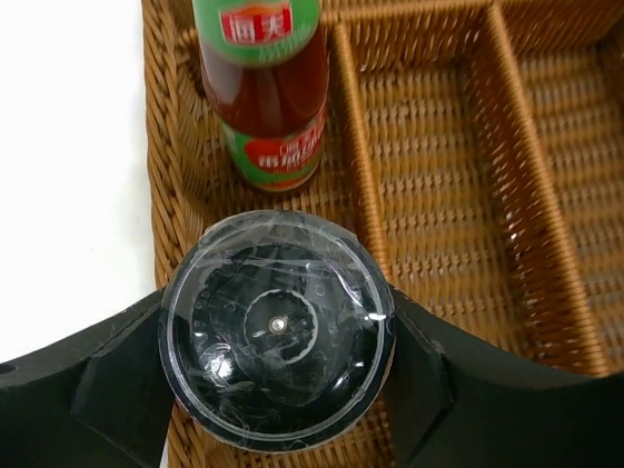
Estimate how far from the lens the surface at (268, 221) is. 122 millimetres
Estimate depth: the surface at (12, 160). 281 millimetres
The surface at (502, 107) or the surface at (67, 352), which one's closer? the surface at (67, 352)
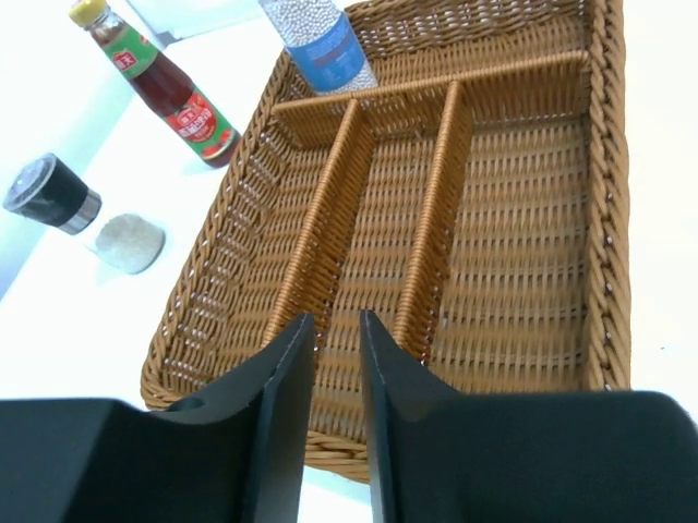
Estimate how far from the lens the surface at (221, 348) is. 346 millimetres
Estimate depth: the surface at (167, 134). 587 millimetres
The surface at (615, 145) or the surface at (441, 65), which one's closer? the surface at (615, 145)
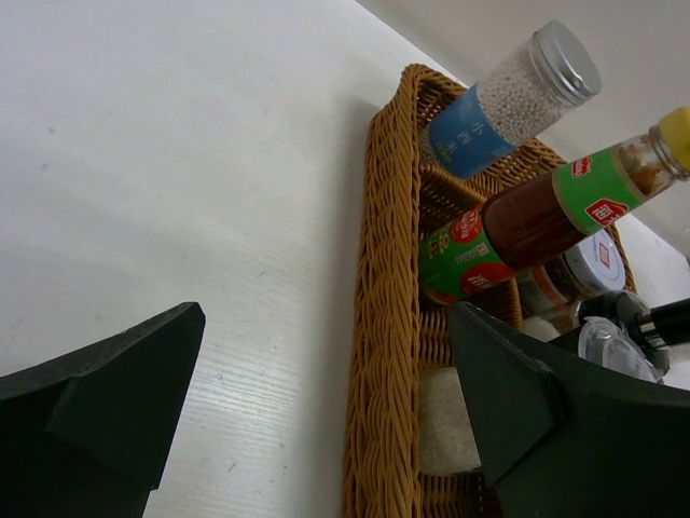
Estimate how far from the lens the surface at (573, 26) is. 488 millimetres
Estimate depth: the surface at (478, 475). 281 millimetres
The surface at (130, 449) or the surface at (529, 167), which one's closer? the surface at (130, 449)
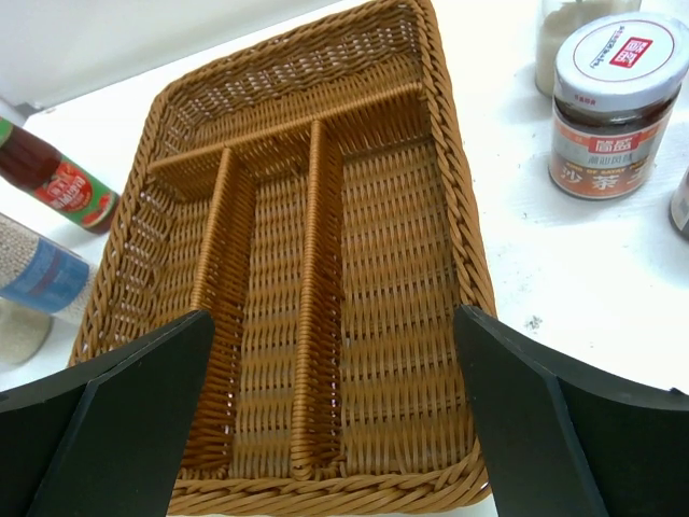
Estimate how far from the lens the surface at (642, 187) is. 277 millimetres
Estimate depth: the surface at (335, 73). 423 millimetres
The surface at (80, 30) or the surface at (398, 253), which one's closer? the surface at (398, 253)
